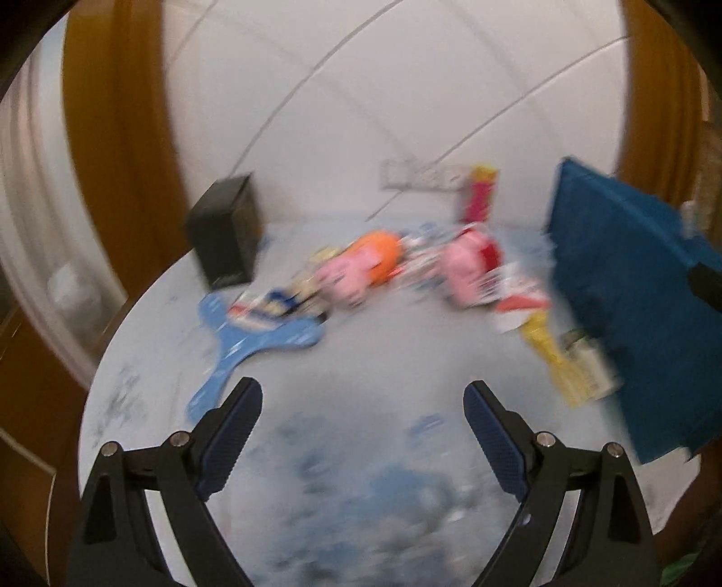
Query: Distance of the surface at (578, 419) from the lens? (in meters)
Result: Approx. 0.313 m
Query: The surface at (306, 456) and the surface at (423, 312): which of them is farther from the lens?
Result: The surface at (423, 312)
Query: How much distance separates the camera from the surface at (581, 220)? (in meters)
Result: Approx. 0.379 m
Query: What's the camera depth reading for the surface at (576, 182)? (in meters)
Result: Approx. 0.370 m
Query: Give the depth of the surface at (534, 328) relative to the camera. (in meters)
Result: Approx. 0.423 m
